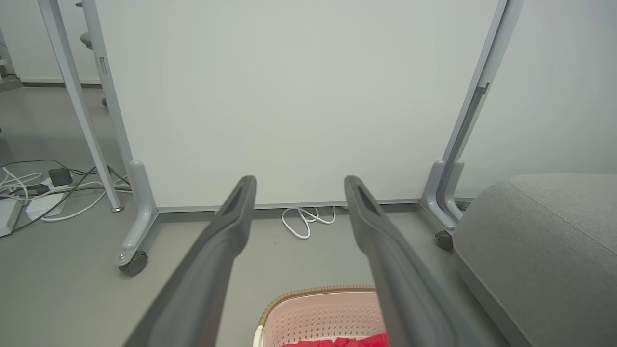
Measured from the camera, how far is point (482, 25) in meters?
0.610

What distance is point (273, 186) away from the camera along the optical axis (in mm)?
755

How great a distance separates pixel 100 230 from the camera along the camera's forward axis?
2.391 ft

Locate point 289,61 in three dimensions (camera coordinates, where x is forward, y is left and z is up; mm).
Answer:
(583, 48, 259)

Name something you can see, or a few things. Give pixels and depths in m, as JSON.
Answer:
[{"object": "basket", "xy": [318, 313], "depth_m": 0.467}]

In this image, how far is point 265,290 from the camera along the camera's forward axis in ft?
1.973

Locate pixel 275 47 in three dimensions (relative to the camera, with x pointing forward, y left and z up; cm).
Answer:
(56.2, 8.0, 28.5)

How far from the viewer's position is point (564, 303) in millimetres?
358

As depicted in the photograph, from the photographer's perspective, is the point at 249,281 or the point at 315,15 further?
the point at 249,281

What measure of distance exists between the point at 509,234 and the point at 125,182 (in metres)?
1.266

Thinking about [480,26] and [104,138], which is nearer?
[480,26]

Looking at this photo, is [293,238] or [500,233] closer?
[500,233]

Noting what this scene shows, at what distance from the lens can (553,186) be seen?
46.6 centimetres

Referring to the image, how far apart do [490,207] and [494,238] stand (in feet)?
0.224

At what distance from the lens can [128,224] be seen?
0.761 meters

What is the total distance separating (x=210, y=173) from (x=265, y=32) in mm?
416

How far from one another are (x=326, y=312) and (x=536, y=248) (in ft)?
1.351

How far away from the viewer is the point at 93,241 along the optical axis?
2.255ft
